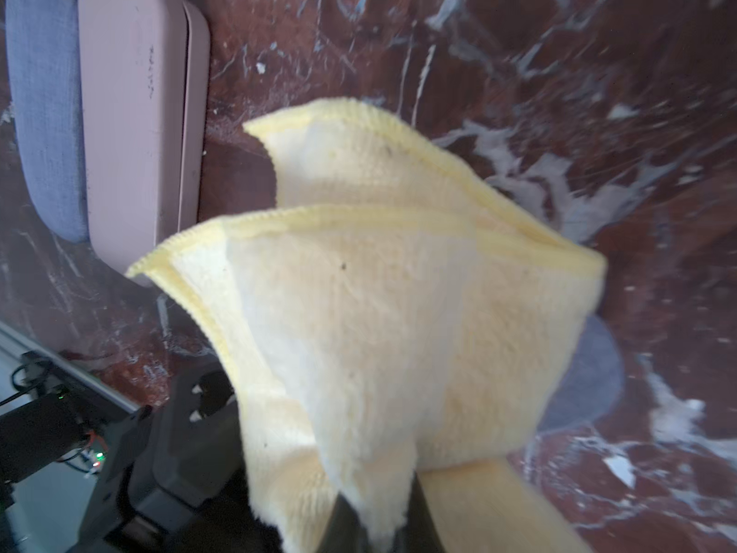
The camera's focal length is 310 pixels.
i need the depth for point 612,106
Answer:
12 centimeters
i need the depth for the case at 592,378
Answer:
14 centimeters
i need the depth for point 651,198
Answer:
12 centimeters
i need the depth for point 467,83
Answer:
13 centimeters
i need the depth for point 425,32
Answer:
14 centimeters
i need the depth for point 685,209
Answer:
11 centimeters
